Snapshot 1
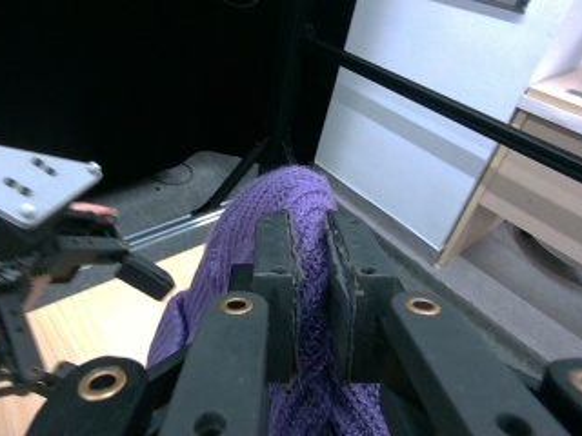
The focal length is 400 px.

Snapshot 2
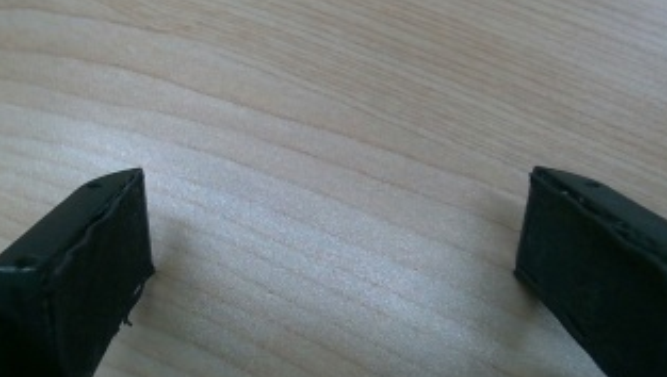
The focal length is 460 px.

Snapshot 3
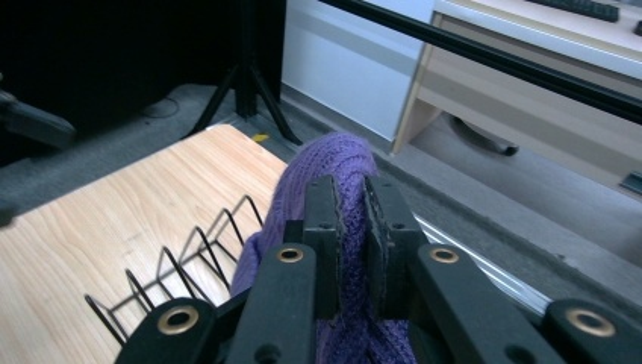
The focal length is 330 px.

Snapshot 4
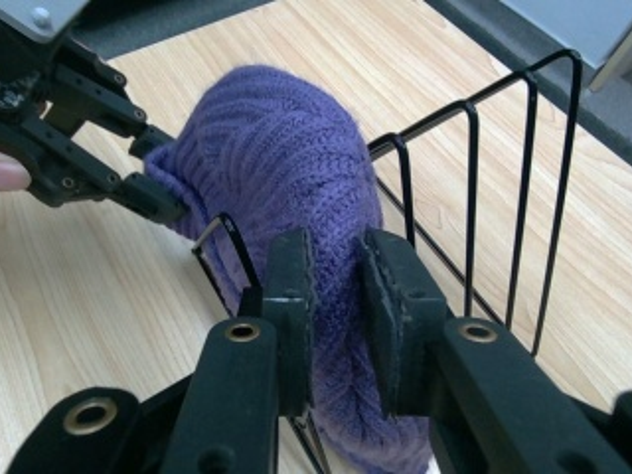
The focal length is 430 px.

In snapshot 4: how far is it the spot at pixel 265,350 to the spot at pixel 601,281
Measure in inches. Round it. 13
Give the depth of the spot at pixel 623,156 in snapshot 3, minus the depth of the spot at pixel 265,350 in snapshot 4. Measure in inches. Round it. 39
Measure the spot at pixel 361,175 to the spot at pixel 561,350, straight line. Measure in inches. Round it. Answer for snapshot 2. 2
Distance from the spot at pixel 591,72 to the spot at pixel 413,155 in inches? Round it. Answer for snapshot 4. 47
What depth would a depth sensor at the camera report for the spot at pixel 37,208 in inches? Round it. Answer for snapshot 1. 7
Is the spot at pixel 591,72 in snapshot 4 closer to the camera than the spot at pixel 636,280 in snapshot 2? no
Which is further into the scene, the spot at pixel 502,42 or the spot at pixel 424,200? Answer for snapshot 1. spot at pixel 424,200
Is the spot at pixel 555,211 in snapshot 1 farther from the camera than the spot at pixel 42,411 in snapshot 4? yes
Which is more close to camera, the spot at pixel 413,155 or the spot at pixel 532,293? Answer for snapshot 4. spot at pixel 532,293
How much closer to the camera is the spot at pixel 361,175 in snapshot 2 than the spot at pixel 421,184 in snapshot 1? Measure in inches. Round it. 56
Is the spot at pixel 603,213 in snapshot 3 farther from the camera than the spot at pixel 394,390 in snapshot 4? yes
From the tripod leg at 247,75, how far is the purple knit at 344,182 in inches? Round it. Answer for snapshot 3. 62
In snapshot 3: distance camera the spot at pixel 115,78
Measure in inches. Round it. 55
